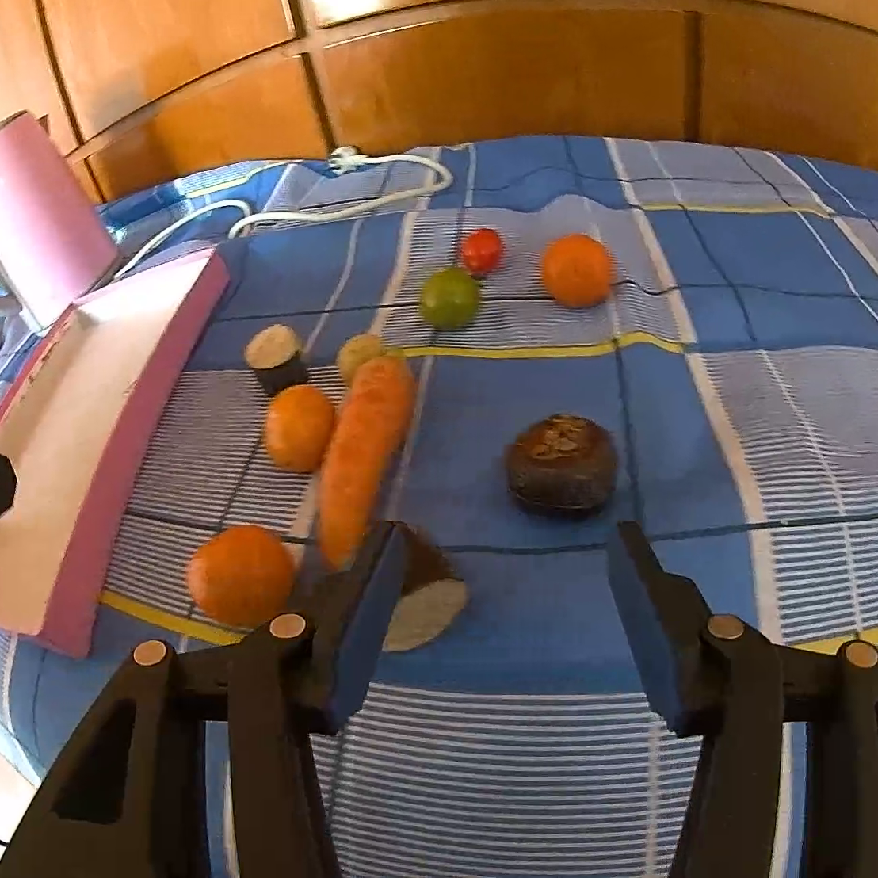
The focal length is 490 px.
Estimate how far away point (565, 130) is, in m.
0.447
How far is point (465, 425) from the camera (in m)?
0.211
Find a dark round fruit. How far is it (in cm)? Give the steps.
Position in the image: (561, 463)
Endpoints: (504, 459), (617, 469)
Span in the image = √((617 - 504)² + (469 - 459)²) = 113 px
True span ≈ 4.0 cm
Depth = focal length × true span / span in the image = 490 × 4.0 / 113 = 17.3 cm
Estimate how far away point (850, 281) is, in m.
0.254
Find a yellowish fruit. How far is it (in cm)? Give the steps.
Position in the image: (361, 352)
Endpoints: (339, 370), (378, 337)
Span in the image = √((378 - 339)² + (370 - 337)²) = 51 px
True span ≈ 2.5 cm
Depth = focal length × true span / span in the image = 490 × 2.5 / 51 = 24.0 cm
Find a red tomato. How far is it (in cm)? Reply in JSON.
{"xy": [482, 250], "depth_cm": 28.3}
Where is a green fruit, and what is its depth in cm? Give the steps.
Position in the image: (450, 298)
Endpoints: (450, 267), (450, 330)
Span in the image = 330 - 267 = 63 px
True span ≈ 3.3 cm
Depth = focal length × true span / span in the image = 490 × 3.3 / 63 = 25.7 cm
